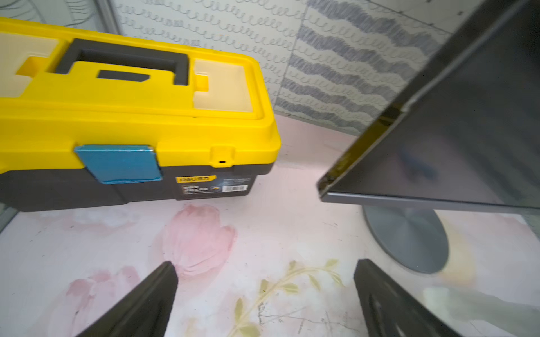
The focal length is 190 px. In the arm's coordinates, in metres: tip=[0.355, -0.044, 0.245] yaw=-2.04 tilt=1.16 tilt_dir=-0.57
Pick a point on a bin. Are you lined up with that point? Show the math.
Bin: at (132, 120)
Where the gripper would land if it went straight down: (230, 308)
Offset right in the picture ≈ -0.122 m
Offset up in the picture ≈ 0.124 m
Picture right, in the arm's axes = (cos(yaw), sin(yaw)) = (cos(-2.04), sin(-2.04)) = (-0.452, -0.892)
Picture up, in the arm's axes = (-sin(yaw), cos(yaw)) = (0.892, -0.452)
Move = offset right × picture right + offset up × picture up = -0.122 × (-0.452, -0.892) + 0.124 × (0.892, -0.452) = (0.166, 0.053) m
Goal = tip + move = (0.355, -0.044) + (0.166, 0.053) = (0.521, 0.009) m
Distance to move = √(0.166² + 0.053²) = 0.174 m
Lined up (within 0.02 m)? 0.174 ≥ 0.02, so no
